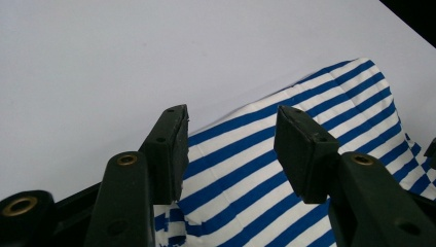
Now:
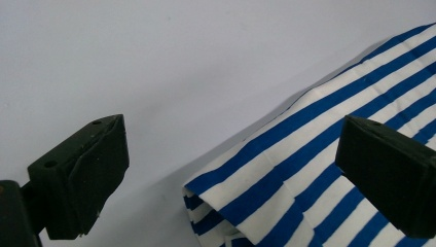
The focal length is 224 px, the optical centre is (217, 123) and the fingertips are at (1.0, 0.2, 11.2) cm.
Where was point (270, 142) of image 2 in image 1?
[203, 139]
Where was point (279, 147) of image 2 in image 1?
[209, 143]
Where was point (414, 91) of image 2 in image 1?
[332, 110]
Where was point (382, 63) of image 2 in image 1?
[309, 87]
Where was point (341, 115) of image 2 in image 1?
[269, 125]
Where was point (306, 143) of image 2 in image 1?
[233, 142]
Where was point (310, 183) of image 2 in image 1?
[232, 171]
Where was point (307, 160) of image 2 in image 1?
[232, 154]
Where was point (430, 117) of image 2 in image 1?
[343, 131]
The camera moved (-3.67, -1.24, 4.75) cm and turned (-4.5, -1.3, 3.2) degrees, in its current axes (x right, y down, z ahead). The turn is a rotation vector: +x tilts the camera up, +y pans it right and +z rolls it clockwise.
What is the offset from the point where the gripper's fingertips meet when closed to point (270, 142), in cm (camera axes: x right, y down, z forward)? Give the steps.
In image 1: (203, 139)
Lens distortion: small
With the camera's turn undone = (203, 139) rotated by (4.5, 1.3, -3.2) degrees = (209, 122)
Shift in x = 209 − 270 = -61 px
Pixels from centre = 209 − 217 = -8 px
Depth = (focal length × move right − pixels from centre × move ahead) / shift = (224 × (-3.67) − (-8) × 4.75) / (-61) = (-822.08 − (-38)) / (-61) = -784.08 / (-61) = 12.9 cm
Right of the camera = (x − centre x) × depth / focal length = (270 − 217) × 12.9 / 224 = 3.1 cm
Down from the camera = (y − centre y) × depth / focal length = (142 − 123) × 12.9 / 224 = 1.1 cm
Offset = (right, down, depth) − fingertips = (3.1, 1.1, 12.9) − (1.0, 0.2, 11.2) = (2.1, 0.9, 1.7) cm
If I closed now, would that point be between the fingertips? maybe
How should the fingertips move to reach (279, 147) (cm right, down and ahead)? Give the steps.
In image 1: (209, 143)
Lens distortion: small
With the camera's turn undone = (209, 143) rotated by (4.5, 1.3, -3.2) degrees = (215, 126)
Shift in x = 215 − 279 = -64 px
Pixels from centre = 215 − 217 = -2 px
Depth = (focal length × move right − pixels from centre × move ahead) / shift = (224 × (-3.67) − (-2) × 4.75) / (-64) = (-822.08 − (-9.5)) / (-64) = -812.58 / (-64) = 12.7 cm
Right of the camera = (x − centre x) × depth / focal length = (279 − 217) × 12.7 / 224 = 3.5 cm
Down from the camera = (y − centre y) × depth / focal length = (147 − 123) × 12.7 / 224 = 1.4 cm
Offset = (right, down, depth) − fingertips = (3.5, 1.4, 12.7) − (1.0, 0.2, 11.2) = (2.5, 1.2, 1.5) cm
If I closed now, would that point be between the fingertips? maybe
